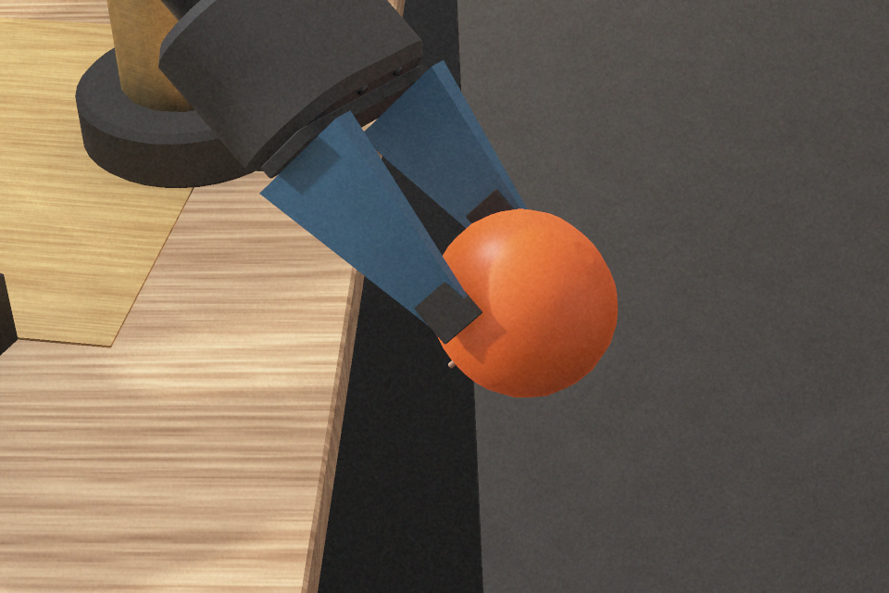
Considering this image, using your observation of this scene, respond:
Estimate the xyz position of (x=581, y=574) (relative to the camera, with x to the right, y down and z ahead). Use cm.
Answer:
(14.6, 29.7, 211.7)

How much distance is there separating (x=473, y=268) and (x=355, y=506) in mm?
1260

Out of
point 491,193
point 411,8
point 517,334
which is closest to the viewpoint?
point 517,334

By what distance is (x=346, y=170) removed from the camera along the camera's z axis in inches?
29.69

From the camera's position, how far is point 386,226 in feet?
2.488

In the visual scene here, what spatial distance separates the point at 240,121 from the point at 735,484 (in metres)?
1.545

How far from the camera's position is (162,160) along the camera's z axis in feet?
3.505

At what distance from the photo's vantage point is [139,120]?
1.074m

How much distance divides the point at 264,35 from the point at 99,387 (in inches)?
10.41

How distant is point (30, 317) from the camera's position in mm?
995

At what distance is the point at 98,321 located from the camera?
99.0 centimetres

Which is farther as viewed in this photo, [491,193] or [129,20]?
[129,20]

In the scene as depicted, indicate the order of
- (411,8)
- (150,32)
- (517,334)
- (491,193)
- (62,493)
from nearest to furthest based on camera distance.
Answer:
(517,334) < (491,193) < (62,493) < (150,32) < (411,8)

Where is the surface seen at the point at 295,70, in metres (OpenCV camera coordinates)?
(-0.056, -0.085, 0.750)

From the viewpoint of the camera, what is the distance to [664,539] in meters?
2.155

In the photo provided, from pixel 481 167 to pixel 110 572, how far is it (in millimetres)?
235

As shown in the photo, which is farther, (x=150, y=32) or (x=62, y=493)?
(x=150, y=32)

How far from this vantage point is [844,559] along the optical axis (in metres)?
2.119

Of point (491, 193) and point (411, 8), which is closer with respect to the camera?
point (491, 193)

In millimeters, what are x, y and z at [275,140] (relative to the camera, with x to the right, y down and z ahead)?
(-64, -59, 753)

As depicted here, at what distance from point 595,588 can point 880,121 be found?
1.007 meters

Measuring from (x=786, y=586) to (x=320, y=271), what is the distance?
119.6 centimetres

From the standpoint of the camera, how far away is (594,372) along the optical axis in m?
2.388
